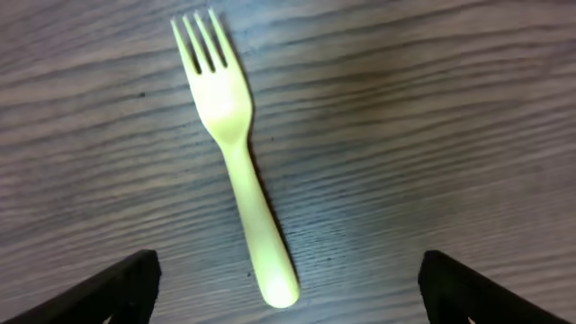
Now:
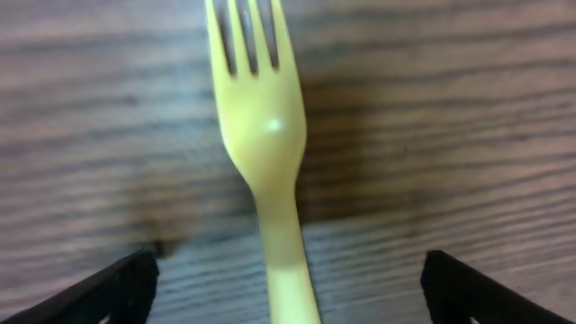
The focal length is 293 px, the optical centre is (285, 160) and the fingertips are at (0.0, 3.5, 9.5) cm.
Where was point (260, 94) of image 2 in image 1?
[218, 84]
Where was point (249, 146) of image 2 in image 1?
[215, 117]
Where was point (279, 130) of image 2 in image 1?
[232, 106]
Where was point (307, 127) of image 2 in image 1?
[251, 103]
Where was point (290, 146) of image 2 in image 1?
[241, 115]
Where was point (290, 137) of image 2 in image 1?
[240, 110]
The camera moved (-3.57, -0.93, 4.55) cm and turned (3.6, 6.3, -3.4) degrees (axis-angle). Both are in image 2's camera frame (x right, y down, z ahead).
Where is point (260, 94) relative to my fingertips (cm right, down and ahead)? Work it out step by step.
In image 1: (218, 84)
Lens distortion: small
Corrected for the turn = (218, 84) rotated by (-3.6, -6.3, 3.4) degrees = (189, 96)
Disparity in x = 189 - 260 = -71 px
Pixels from centre = 189 - 285 = -96 px
Depth = (focal length * move right - pixels from centre * move ahead) / disparity = (293 * (-3.57) - (-96) * 4.55) / (-71) = (-1046.01 - (-436.8)) / (-71) = -609.21 / (-71) = 8.6 cm
Right of the camera = (x - centre x) * depth / focal length = (260 - 285) * 8.6 / 293 = -0.7 cm
Down from the camera = (y - centre y) * depth / focal length = (94 - 160) * 8.6 / 293 = -1.9 cm
From the fingertips = (right, down, depth) - fingertips = (-0.7, -1.9, 8.6) - (0.0, 3.5, 9.5) = (-0.7, -5.4, -0.9) cm
If I closed now, would that point be between the fingertips? no
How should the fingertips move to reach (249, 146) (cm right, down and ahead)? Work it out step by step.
In image 1: (215, 117)
Lens distortion: small
Corrected for the turn = (215, 117) rotated by (-3.6, -6.3, 3.4) degrees = (183, 129)
Disparity in x = 183 - 249 = -66 px
Pixels from centre = 183 - 285 = -102 px
Depth = (focal length * move right - pixels from centre * move ahead) / disparity = (293 * (-3.57) - (-102) * 4.55) / (-66) = (-1046.01 - (-464.1)) / (-66) = -581.91 / (-66) = 8.8 cm
Right of the camera = (x - centre x) * depth / focal length = (249 - 285) * 8.8 / 293 = -1.1 cm
Down from the camera = (y - centre y) * depth / focal length = (146 - 160) * 8.8 / 293 = -0.4 cm
From the fingertips = (right, down, depth) - fingertips = (-1.1, -0.4, 8.8) - (0.0, 3.5, 9.5) = (-1.1, -3.9, -0.7) cm
If I closed now, would that point be between the fingertips? no
